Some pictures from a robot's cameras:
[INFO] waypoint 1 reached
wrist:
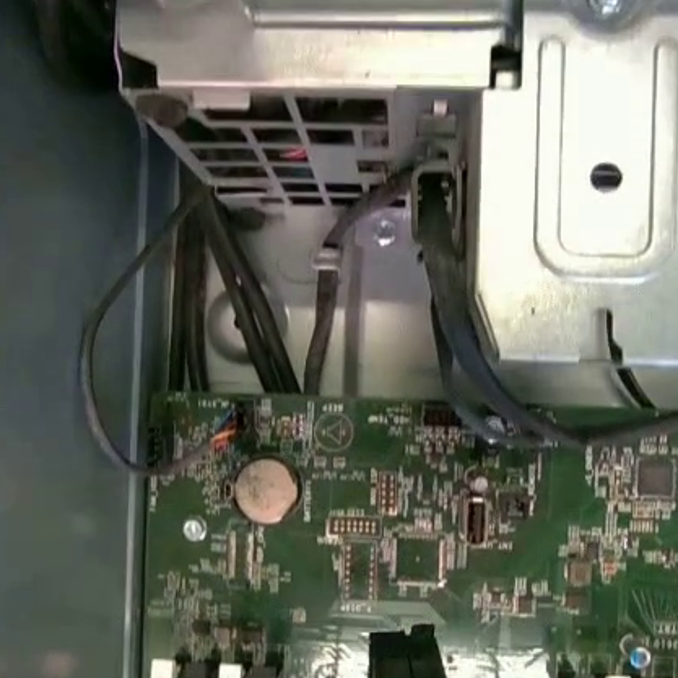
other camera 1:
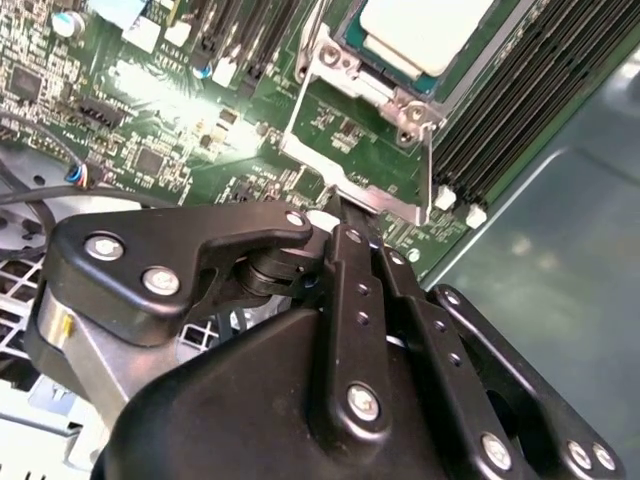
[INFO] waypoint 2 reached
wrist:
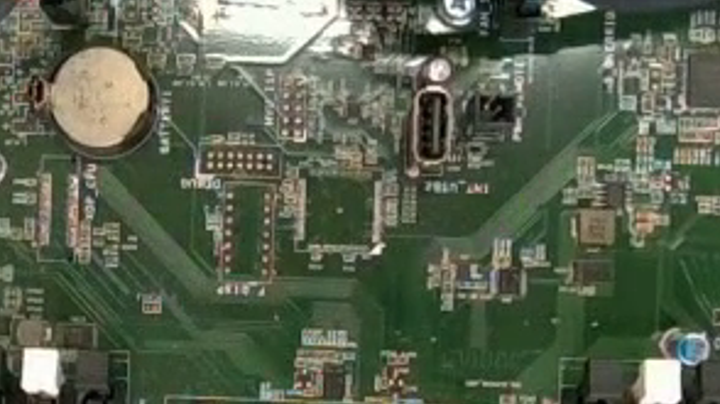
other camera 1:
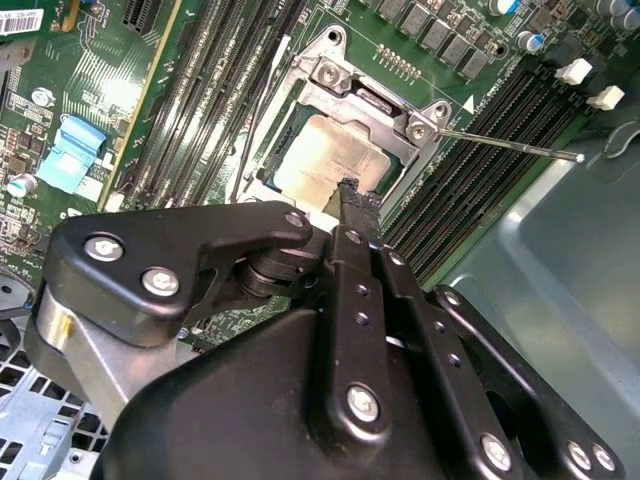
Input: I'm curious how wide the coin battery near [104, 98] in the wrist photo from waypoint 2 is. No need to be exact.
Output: 2 centimeters.
